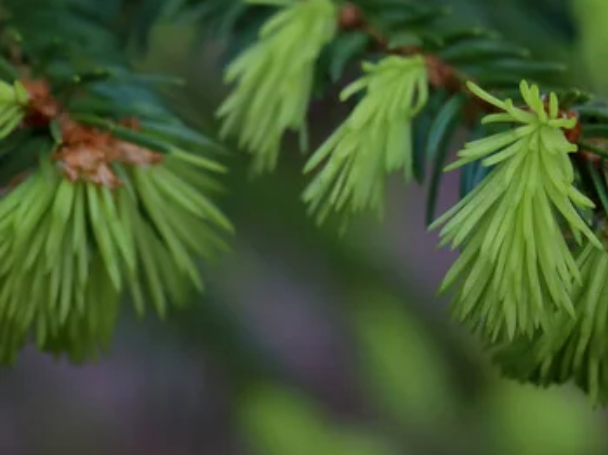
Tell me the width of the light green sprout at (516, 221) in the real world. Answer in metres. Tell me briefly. Around 0.021 m across.
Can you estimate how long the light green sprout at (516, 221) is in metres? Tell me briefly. It comes to about 0.034 m.
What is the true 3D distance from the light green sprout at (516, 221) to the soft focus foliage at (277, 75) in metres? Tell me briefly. Somewhere around 0.051 m.
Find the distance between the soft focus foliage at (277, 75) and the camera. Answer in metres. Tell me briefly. Estimated at 0.243 m.
